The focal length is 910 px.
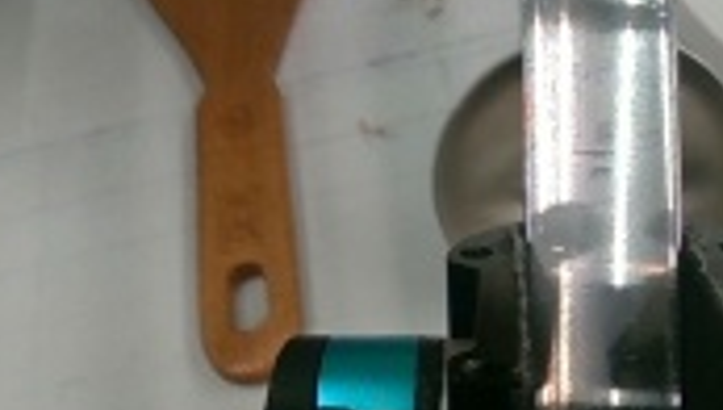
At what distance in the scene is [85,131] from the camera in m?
0.288

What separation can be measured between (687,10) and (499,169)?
3.78 inches

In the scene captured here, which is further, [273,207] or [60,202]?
[60,202]

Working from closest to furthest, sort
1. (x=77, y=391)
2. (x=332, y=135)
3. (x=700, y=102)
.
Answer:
(x=700, y=102), (x=77, y=391), (x=332, y=135)

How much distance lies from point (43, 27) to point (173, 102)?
0.065m

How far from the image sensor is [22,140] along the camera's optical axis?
0.956 ft

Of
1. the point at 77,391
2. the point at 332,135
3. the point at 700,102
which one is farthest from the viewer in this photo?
the point at 332,135

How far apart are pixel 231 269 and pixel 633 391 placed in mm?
164

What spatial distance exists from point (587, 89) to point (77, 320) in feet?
0.601

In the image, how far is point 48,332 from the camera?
24.6 centimetres

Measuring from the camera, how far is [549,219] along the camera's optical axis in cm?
9.1

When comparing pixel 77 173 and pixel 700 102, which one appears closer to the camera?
pixel 700 102

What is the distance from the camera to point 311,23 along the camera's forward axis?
0.296 meters

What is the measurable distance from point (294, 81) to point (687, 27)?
0.116 metres

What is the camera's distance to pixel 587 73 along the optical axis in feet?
0.315

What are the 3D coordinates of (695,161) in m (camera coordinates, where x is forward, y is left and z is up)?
(0.189, -0.072, 0.010)

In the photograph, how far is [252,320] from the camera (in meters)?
0.230

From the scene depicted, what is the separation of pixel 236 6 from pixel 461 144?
12.7cm

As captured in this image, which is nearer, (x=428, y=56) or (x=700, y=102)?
(x=700, y=102)

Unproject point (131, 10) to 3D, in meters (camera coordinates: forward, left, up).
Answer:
(0.318, 0.073, 0.063)

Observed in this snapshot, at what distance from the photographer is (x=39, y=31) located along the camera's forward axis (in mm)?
322

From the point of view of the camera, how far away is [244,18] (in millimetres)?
292

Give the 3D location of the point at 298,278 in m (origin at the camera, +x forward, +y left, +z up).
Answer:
(0.238, 0.015, -0.019)
